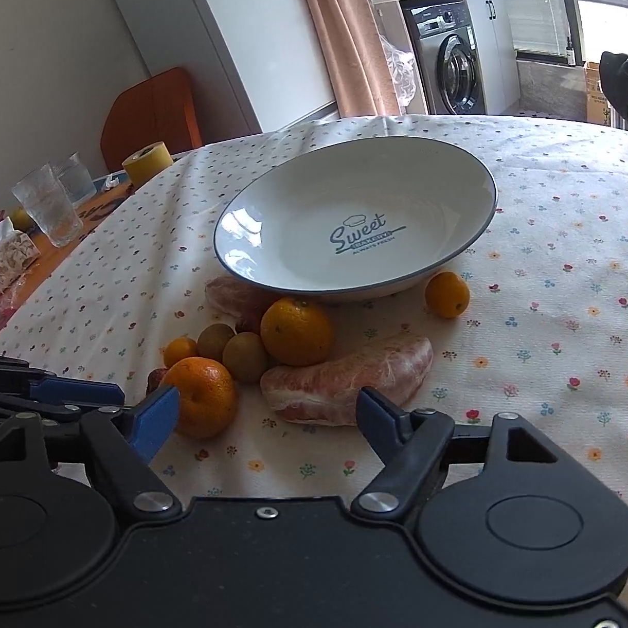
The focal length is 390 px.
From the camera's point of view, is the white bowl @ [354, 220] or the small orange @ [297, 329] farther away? the white bowl
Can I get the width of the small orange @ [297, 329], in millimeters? 39 mm
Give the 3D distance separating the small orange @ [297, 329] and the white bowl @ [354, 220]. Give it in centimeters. 13.6 cm
